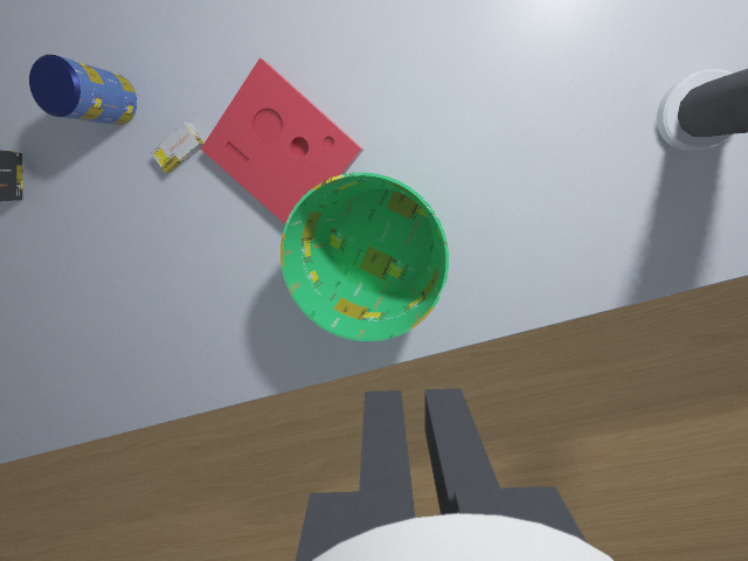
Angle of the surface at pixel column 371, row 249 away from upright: 90 degrees
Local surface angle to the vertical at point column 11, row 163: 0 degrees
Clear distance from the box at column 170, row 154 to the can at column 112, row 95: 2.4 inches
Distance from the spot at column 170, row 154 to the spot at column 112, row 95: 4.0 inches
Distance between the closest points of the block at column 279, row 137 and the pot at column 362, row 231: 0.8 inches
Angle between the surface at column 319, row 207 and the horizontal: 82 degrees
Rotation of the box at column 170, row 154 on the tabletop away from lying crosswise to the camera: 34 degrees
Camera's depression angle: 73 degrees
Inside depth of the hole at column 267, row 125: 0.2 inches
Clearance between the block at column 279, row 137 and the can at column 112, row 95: 4.9 inches
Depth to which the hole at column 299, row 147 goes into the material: 0.7 inches
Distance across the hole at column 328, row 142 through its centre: 0.6 inches
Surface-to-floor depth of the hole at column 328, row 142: 0.2 inches
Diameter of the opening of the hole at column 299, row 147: 1.1 inches
